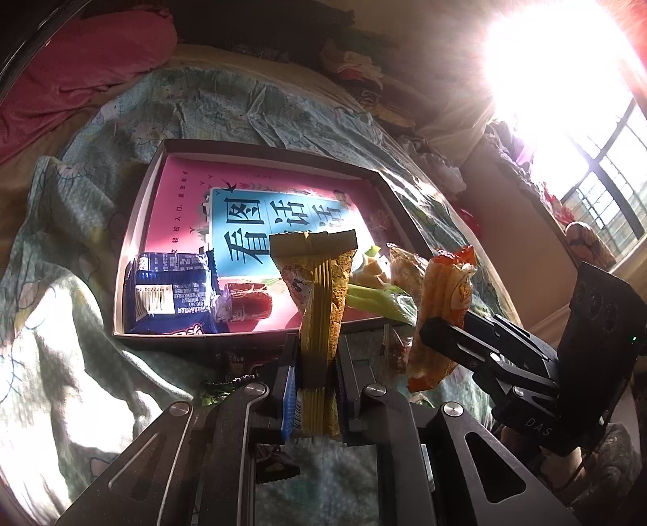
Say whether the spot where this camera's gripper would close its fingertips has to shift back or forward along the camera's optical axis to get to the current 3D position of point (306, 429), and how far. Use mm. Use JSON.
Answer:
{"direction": "back", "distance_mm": 29}

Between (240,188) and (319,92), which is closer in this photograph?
(240,188)

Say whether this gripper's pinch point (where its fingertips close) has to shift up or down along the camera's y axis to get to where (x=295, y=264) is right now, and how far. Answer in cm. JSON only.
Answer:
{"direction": "up", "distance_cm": 4.1}

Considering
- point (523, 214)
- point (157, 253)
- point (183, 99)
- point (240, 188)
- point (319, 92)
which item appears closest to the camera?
point (157, 253)

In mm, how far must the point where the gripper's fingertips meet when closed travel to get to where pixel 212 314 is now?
68

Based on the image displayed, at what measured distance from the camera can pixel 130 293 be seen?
0.125m

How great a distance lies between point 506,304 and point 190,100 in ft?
2.385

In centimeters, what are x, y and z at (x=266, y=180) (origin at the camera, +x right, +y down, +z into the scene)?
(-6.2, -11.4, 27.4)

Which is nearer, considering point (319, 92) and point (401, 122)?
point (319, 92)

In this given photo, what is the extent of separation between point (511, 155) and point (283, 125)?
204.5cm

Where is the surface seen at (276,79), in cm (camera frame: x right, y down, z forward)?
(-15.5, -72.6, 69.6)

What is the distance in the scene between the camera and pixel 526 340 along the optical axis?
0.147m

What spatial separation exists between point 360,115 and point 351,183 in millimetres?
474

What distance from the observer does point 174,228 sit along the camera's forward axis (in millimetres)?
189

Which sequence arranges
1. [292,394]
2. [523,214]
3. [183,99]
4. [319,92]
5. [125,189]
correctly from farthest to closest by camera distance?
[523,214], [319,92], [183,99], [125,189], [292,394]

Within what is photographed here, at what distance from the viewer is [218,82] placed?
388 mm

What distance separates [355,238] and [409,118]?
183.1 cm

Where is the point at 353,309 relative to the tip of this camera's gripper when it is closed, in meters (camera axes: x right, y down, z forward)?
(0.028, -0.009, 0.065)

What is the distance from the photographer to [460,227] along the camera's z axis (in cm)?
46.7

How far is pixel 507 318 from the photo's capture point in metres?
0.352

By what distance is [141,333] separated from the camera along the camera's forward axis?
11.6cm

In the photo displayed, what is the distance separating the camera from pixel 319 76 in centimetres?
111.7

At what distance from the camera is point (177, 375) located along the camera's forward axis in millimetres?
124

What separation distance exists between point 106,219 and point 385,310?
24.6cm

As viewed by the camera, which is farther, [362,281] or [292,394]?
[362,281]

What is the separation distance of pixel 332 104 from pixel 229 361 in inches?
34.59

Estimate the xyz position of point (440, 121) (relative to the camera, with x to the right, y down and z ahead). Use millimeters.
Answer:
(872, -1106, 1371)
